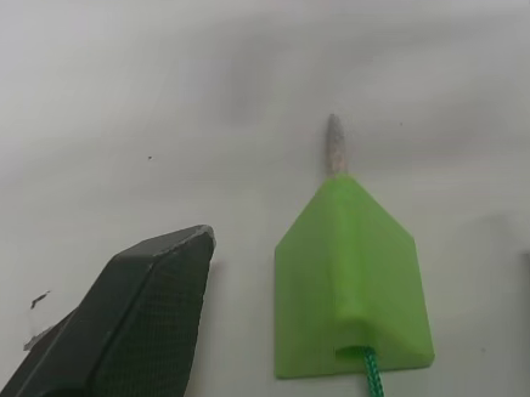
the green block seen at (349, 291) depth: 8cm
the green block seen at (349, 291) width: 3cm
